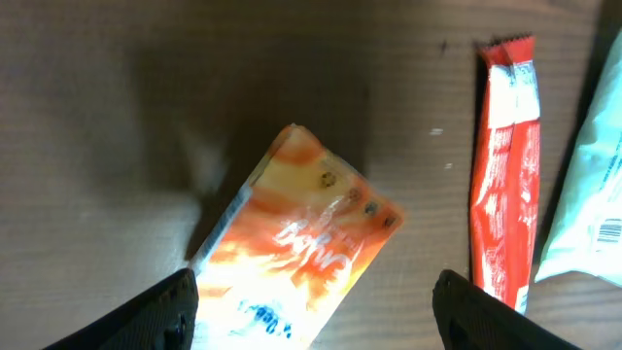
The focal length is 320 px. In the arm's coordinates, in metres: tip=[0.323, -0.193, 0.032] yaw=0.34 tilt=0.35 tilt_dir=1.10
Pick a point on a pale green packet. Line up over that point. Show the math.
Pale green packet: pixel (584, 242)
Going straight down, the gripper lands at: (301, 269)
Offset right in the picture ≈ 0.148 m
Offset up in the picture ≈ -0.012 m, after correcting for the viewing angle (in raw pixels, the point is above the landing spot)
Picture right, in the arm's axes = (cos(yaw), sin(yaw)) = (cos(0.34), sin(0.34)) = (0.943, 0.333)
Picture up, in the arm's axes = (-sin(yaw), cos(yaw)) = (-0.333, 0.943)
Move = offset right * picture right + offset up * picture up = 0.148 * (0.943, 0.333) + (-0.012) * (-0.333, 0.943) = (0.144, 0.038) m
Goal = tip + move = (0.323, -0.193) + (0.144, 0.038) = (0.467, -0.155) m
Distance to move = sqrt(0.144^2 + 0.038^2) = 0.149 m
Lined up already (within 0.02 m)? 0.149 >= 0.02, so no
